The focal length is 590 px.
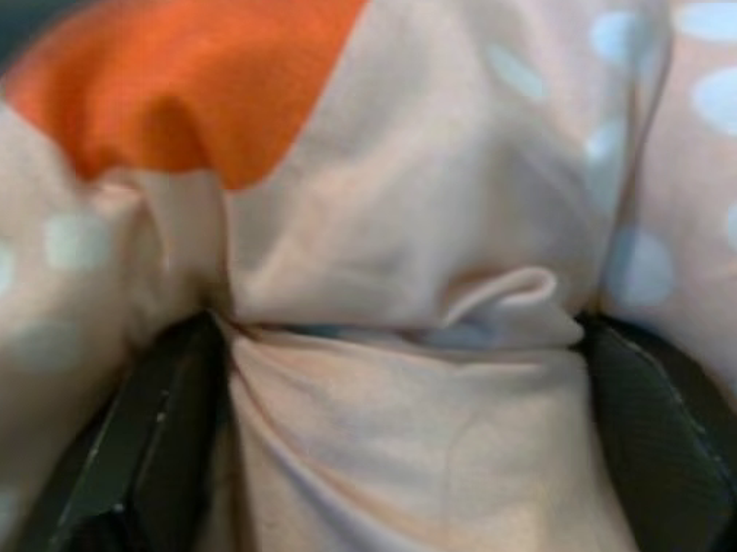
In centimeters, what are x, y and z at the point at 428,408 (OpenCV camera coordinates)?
(0.9, 1.9, 8.6)

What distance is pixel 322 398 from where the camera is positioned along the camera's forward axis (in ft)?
0.280

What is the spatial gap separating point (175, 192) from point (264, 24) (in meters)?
0.026

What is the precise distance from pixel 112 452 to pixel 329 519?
30 millimetres

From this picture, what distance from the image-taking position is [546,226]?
0.088 m

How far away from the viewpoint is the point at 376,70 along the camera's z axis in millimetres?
81

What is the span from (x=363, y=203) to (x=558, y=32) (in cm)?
4.3

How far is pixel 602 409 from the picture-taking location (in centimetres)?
9.6

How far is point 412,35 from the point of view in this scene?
0.083 metres

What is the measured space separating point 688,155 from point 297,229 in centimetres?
6.0

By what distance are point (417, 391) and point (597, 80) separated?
5.4 centimetres

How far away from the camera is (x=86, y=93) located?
8.1 cm

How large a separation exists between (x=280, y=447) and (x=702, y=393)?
59mm

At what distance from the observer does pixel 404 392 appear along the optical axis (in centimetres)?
8.6

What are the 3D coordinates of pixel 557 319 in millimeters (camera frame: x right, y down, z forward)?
(28, 7, 90)

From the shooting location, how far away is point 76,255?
0.075 meters

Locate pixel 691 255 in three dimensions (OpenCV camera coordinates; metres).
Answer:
(0.048, -0.003, 0.090)

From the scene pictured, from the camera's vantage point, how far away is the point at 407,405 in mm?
85
